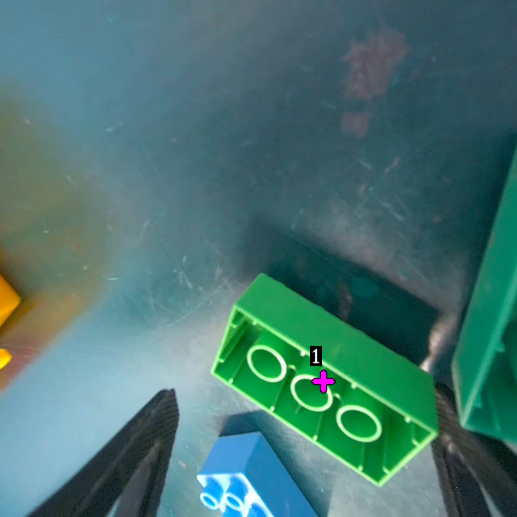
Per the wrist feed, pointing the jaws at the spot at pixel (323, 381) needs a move up.
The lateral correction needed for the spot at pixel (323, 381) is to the right.
